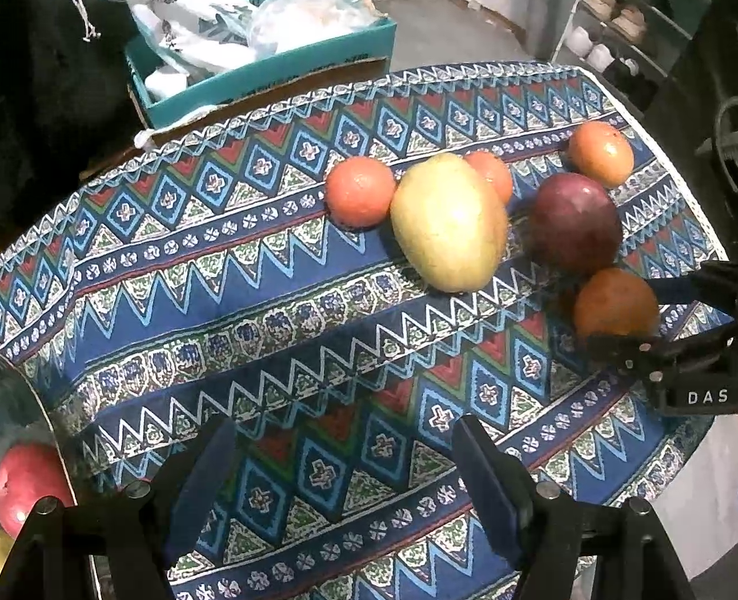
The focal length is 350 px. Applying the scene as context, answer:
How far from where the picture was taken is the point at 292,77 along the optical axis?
1.200ft

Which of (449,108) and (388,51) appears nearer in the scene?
(449,108)

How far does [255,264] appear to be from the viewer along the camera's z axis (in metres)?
0.21

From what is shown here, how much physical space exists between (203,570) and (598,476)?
0.23 meters

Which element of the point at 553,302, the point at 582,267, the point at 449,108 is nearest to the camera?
the point at 582,267

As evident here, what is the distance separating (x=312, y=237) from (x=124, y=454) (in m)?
0.17

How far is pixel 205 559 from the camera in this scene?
0.12 metres

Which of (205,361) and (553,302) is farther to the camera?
(553,302)

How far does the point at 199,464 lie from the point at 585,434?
0.21 m

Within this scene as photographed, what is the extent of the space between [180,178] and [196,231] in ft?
0.16

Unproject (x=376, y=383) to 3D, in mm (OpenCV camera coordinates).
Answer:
(4, 46, 191)

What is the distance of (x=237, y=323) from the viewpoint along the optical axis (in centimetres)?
19.1

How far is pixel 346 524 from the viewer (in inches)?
6.03

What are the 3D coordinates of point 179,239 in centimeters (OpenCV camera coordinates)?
(-12.4, -4.2, 20.4)

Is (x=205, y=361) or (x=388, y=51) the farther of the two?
(x=388, y=51)

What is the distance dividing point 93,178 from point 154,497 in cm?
77.8

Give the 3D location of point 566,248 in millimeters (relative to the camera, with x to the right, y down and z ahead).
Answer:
(128, -35, 200)

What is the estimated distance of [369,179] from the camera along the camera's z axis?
0.651 ft

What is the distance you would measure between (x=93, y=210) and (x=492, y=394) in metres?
0.30

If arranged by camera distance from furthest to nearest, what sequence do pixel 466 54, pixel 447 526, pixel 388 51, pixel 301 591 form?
pixel 466 54, pixel 388 51, pixel 447 526, pixel 301 591

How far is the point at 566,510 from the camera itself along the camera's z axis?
0.06m

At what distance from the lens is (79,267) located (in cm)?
17.3

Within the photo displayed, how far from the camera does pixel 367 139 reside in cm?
25.1
